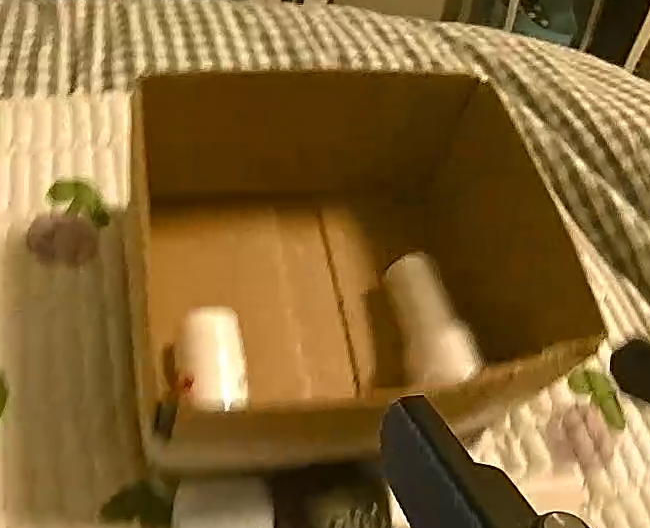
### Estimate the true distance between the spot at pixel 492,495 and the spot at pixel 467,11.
2340 mm.

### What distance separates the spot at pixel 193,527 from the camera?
260 mm.

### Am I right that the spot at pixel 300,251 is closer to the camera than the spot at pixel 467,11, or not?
Yes.

